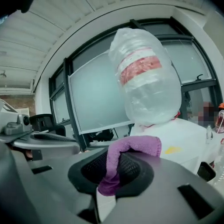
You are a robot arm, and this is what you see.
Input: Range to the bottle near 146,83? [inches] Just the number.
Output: 7.3
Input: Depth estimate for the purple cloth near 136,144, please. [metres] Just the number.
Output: 0.073
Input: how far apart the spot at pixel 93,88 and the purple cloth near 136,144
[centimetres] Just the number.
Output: 106.6
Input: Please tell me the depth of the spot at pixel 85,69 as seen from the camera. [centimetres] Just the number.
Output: 104.6
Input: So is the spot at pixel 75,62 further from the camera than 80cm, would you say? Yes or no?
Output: Yes
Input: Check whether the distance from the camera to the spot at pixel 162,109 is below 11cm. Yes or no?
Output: No
